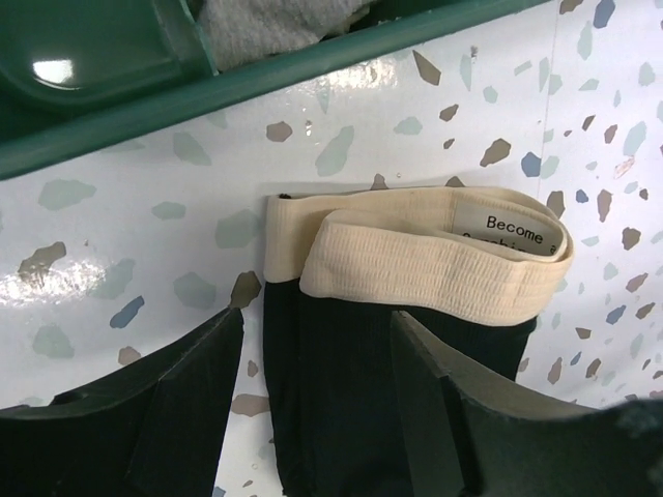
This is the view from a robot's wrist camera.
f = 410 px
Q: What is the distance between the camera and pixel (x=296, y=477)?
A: It's roughly 202 millimetres from the lens.
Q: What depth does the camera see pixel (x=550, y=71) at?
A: It's 199 millimetres away.
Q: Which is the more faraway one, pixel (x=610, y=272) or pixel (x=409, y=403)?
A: Pixel (x=610, y=272).
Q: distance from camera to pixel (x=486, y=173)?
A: 203 millimetres.
